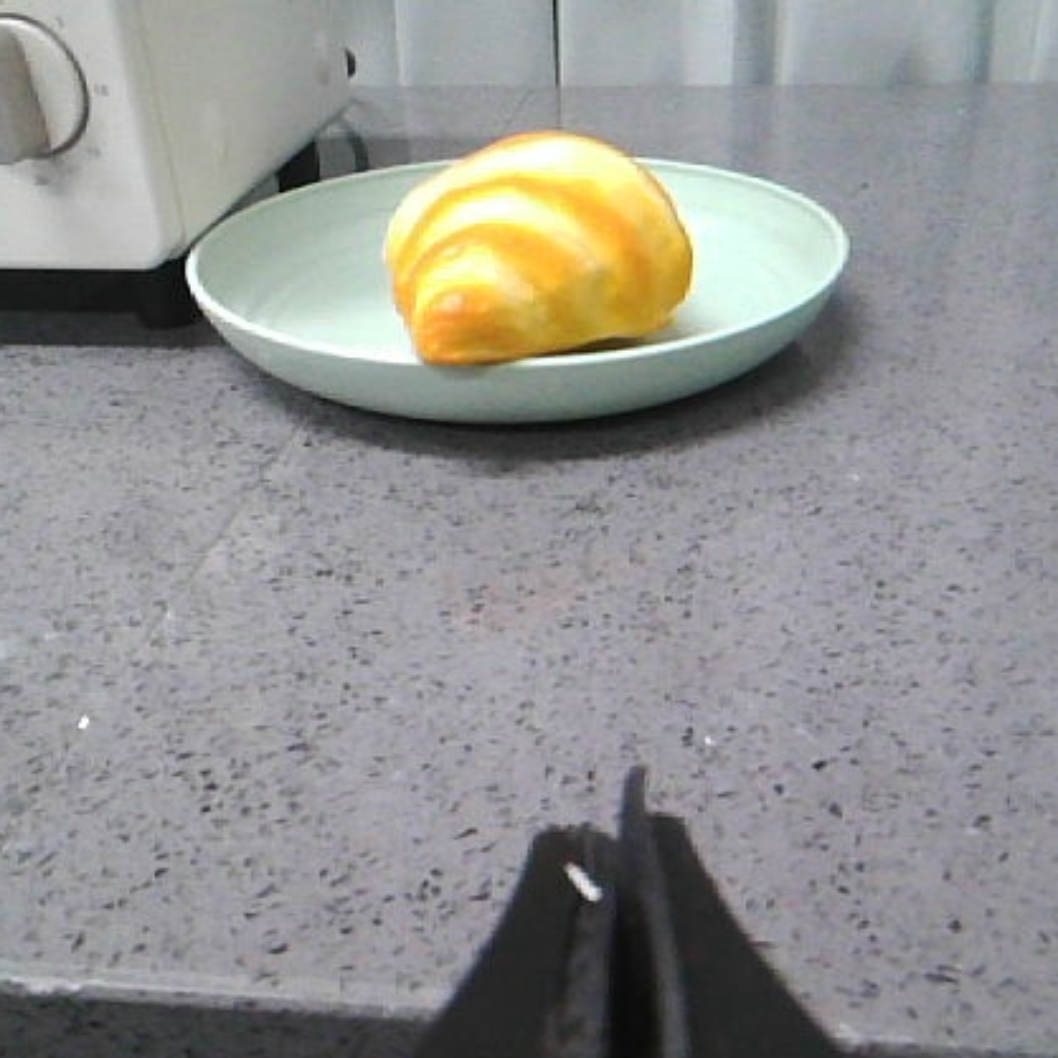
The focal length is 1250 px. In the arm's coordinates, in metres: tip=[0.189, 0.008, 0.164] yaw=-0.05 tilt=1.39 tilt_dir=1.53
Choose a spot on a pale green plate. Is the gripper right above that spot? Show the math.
Pale green plate: at (287, 277)
Going straight down, the gripper lands: below the image
Error right in the image ~ -0.102 m
Error up in the image ~ 0.309 m
Image right, in the arm's axes = (cos(yaw), sin(yaw)) = (cos(-0.05), sin(-0.05)) = (0.999, -0.050)
Image up, in the arm's axes = (-sin(yaw), cos(yaw)) = (0.050, 0.999)
Move = error right * image right + error up * image up = -0.102 * (0.999, -0.050) + 0.309 * (0.050, 0.999) = (-0.086, 0.314) m
New position = tip + move = (0.189, 0.008) + (-0.086, 0.314) = (0.103, 0.322) m
Length of the move = sqrt((-0.086)**2 + 0.314**2) = 0.326 m
Lined up (within 0.02 m)? 0.326 >= 0.02, so no
